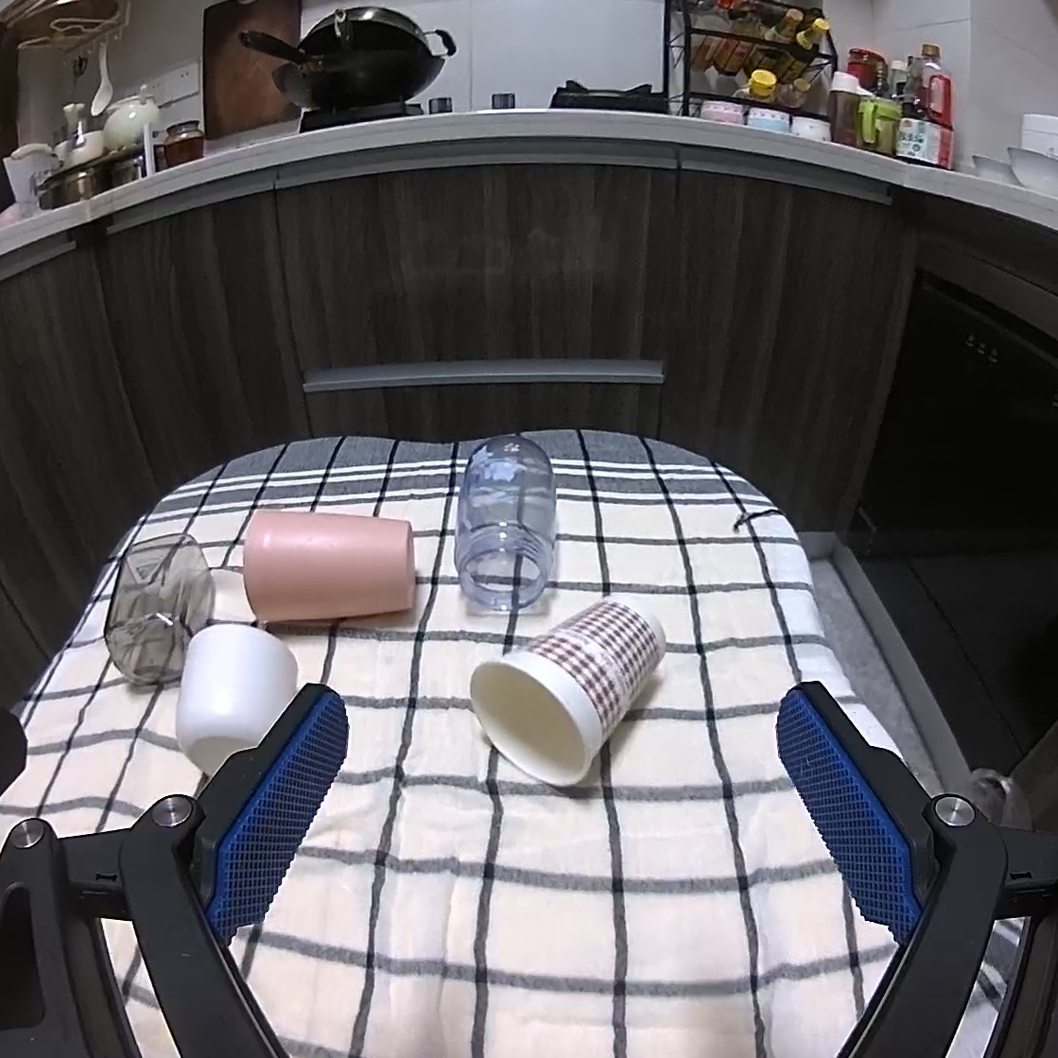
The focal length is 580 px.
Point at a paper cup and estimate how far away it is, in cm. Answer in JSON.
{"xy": [555, 697], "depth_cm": 24.2}
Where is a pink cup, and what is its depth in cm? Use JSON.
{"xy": [308, 564], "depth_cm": 33.0}
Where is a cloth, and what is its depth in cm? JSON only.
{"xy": [655, 931], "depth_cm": 20.9}
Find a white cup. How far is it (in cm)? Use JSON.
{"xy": [240, 671], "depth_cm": 25.3}
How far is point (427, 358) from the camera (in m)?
0.859
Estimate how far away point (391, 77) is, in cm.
74.8
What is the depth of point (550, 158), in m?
0.683
